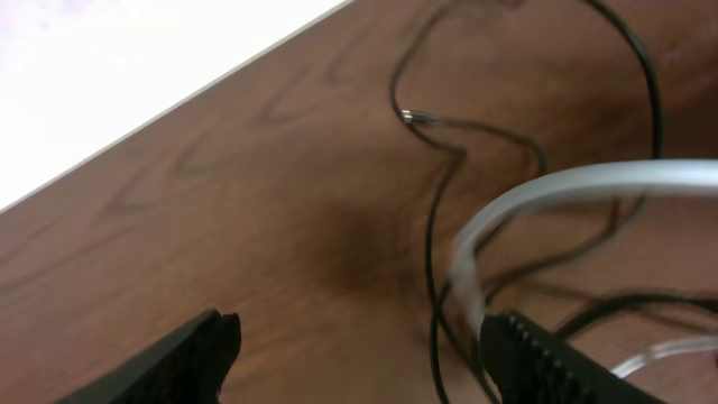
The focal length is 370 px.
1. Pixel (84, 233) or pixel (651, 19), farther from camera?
Pixel (84, 233).
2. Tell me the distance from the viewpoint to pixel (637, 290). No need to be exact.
About 255 millimetres.
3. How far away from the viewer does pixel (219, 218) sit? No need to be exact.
About 371 millimetres.
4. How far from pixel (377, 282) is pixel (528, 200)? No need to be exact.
About 143 millimetres.
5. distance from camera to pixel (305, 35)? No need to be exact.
About 465 millimetres.
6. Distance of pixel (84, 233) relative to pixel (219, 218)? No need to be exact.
About 173 millimetres.
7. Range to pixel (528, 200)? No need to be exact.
About 302 millimetres.
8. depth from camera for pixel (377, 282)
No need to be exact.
About 303 millimetres.
